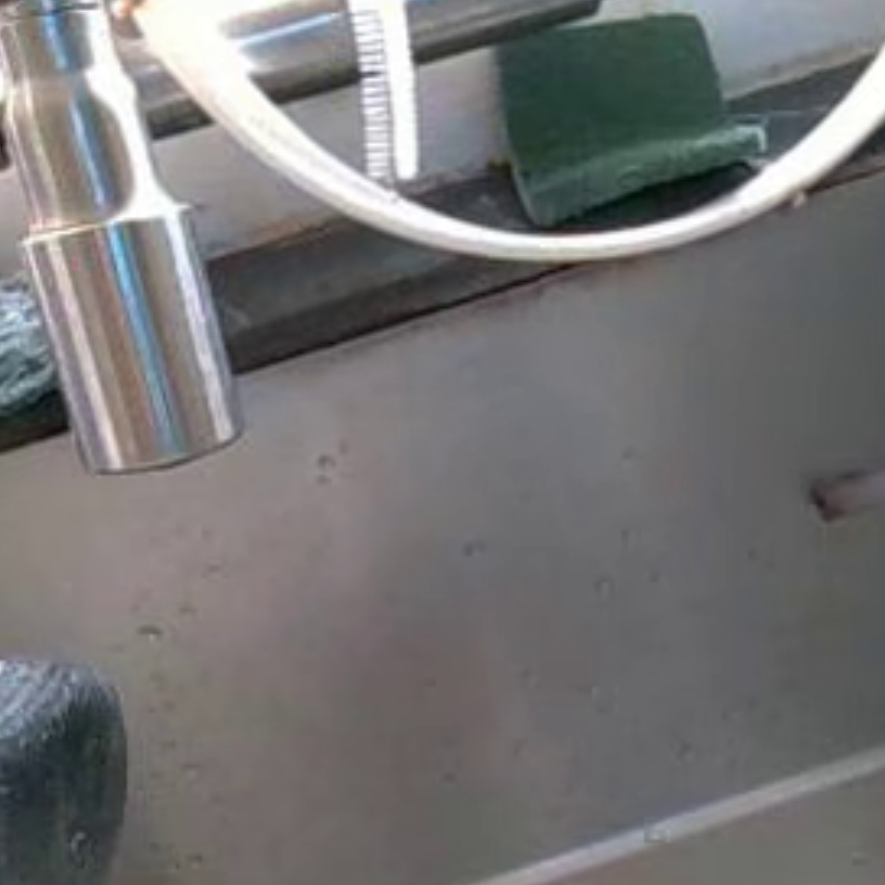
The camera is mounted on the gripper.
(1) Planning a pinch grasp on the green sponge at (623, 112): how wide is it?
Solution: 6.2cm
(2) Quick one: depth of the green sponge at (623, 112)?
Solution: 35.9cm
